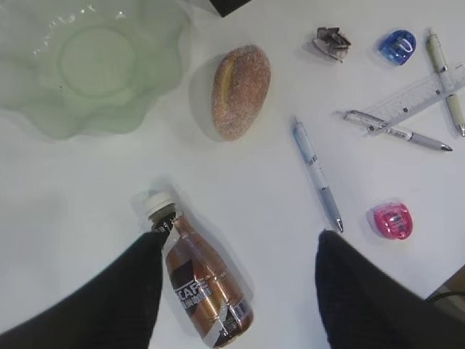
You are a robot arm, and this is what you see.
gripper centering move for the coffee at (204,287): Left by 1.2 inches; down by 6.6 inches
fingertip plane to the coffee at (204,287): 7.2 inches
